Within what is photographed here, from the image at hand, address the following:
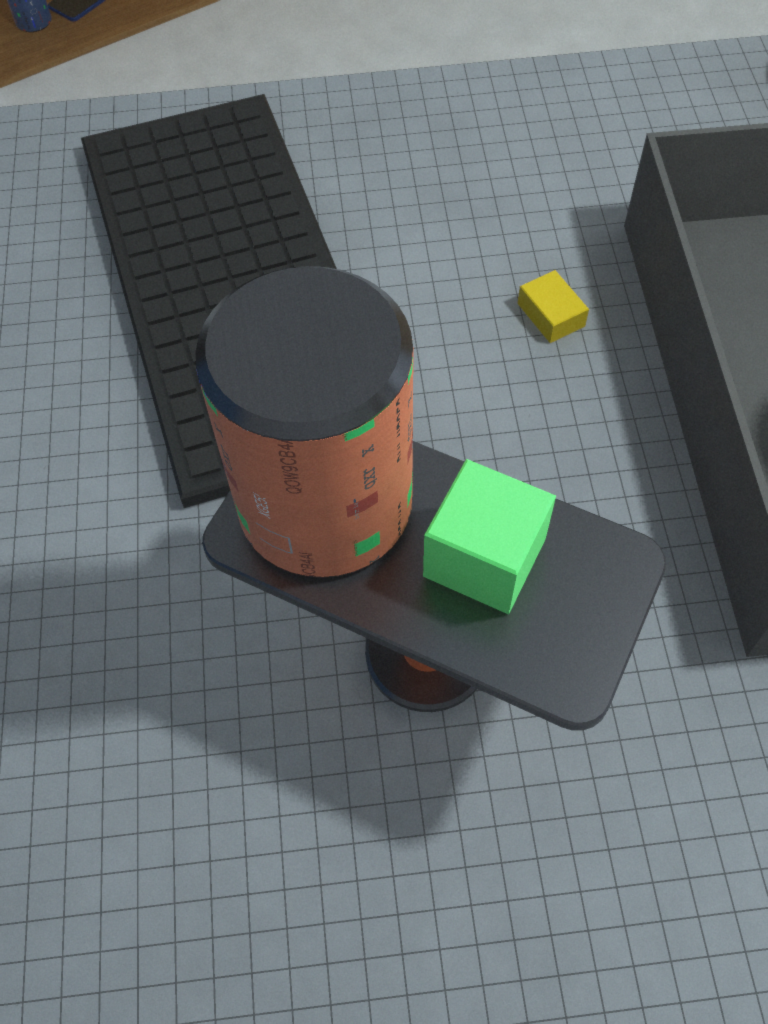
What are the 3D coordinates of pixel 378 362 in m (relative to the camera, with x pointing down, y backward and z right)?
(-0.050, -0.350, -0.002)

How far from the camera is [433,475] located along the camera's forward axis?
0.46 metres

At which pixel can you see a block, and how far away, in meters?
(552, 306), 0.631 meters

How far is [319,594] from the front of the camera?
430mm

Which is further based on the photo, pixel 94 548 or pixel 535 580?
pixel 94 548

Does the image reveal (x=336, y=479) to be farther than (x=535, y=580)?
No

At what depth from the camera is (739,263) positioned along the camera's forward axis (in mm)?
664

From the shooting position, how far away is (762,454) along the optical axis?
594 millimetres

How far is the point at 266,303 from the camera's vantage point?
36.3 cm

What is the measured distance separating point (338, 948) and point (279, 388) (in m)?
0.27

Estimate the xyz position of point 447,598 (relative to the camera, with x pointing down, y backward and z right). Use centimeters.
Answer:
(3.5, -42.8, 2.6)

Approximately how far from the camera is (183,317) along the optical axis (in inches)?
24.92

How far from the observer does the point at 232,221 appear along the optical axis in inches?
26.40

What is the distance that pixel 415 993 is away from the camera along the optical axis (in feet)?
1.52

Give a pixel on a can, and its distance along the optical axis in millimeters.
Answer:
(312, 416), 340 millimeters

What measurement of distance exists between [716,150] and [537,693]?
390mm

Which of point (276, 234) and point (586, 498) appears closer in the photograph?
point (586, 498)

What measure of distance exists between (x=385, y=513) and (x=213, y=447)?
208 mm

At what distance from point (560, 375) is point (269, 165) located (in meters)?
0.24
